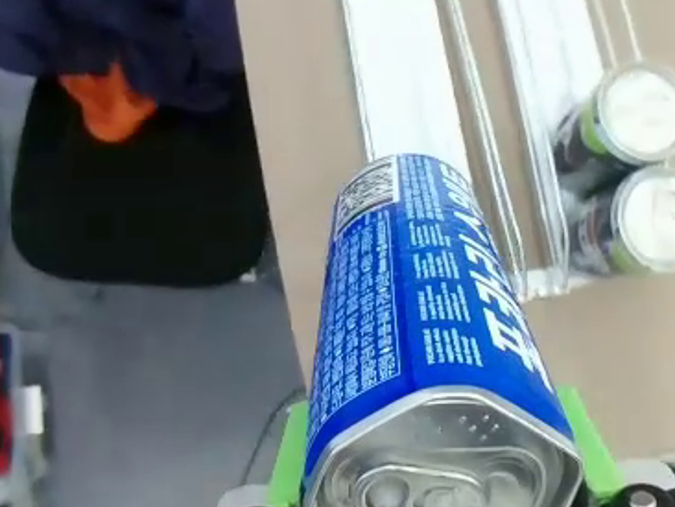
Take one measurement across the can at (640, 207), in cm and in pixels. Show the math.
Physical size ≈ 5.2 cm
Opposite edges: (639, 171), (644, 272)
Size in pixels = √((644 − 639)² + (272 − 171)²) = 101 px
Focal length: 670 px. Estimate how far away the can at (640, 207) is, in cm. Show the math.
Depth = focal length × physical size / size in pixels = 670 × 5.2 / 101 = 34.5 cm
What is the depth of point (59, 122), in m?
1.00
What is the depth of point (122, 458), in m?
1.34
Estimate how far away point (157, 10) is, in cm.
88.2
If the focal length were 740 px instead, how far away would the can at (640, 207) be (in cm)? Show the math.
Depth = focal length × physical size / size in pixels = 740 × 5.2 / 101 = 38.1 cm
